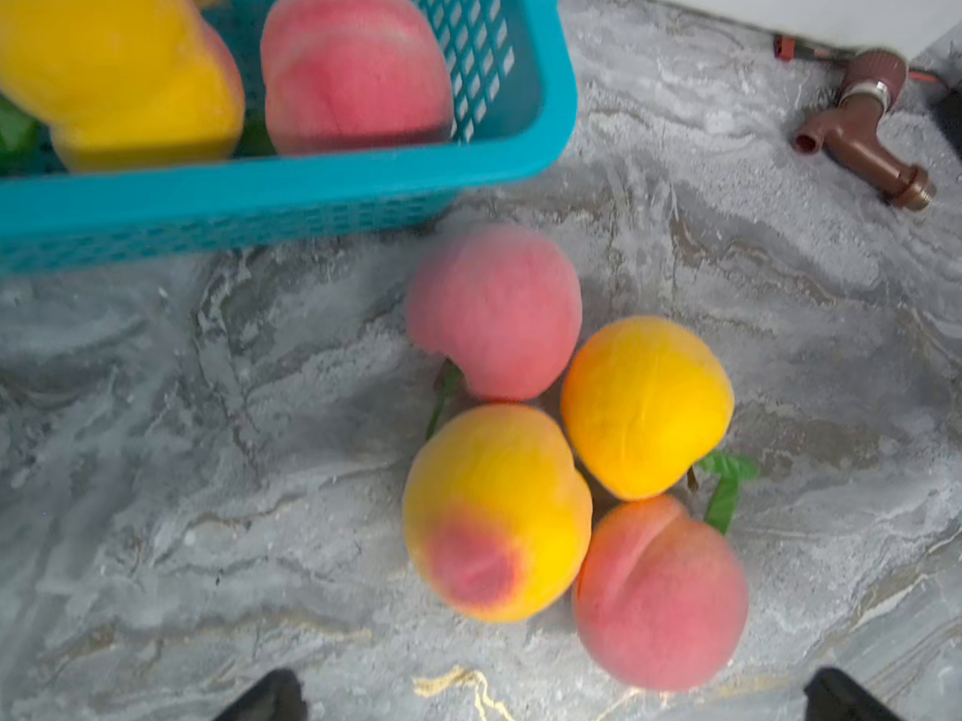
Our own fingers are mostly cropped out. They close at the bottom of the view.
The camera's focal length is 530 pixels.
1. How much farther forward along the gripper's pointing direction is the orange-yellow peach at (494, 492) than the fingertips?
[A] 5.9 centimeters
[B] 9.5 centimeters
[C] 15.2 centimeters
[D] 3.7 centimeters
[B] 9.5 centimeters
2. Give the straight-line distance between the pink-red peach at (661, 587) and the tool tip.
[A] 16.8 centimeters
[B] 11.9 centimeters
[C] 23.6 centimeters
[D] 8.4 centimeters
[B] 11.9 centimeters
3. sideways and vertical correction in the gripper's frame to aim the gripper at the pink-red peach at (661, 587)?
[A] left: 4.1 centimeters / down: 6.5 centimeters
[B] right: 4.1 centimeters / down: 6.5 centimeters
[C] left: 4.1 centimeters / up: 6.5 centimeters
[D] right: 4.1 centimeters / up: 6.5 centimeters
[B] right: 4.1 centimeters / down: 6.5 centimeters
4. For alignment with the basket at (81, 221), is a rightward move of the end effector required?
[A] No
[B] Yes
[A] No
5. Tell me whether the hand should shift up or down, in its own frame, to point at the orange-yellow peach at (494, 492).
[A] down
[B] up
[A] down
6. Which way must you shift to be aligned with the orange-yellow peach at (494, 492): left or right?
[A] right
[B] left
[B] left
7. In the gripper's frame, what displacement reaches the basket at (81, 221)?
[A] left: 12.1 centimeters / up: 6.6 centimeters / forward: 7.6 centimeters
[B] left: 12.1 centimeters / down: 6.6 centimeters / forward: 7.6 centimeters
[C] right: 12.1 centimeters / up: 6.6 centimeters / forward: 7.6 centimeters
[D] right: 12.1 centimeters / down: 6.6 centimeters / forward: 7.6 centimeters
[A] left: 12.1 centimeters / up: 6.6 centimeters / forward: 7.6 centimeters
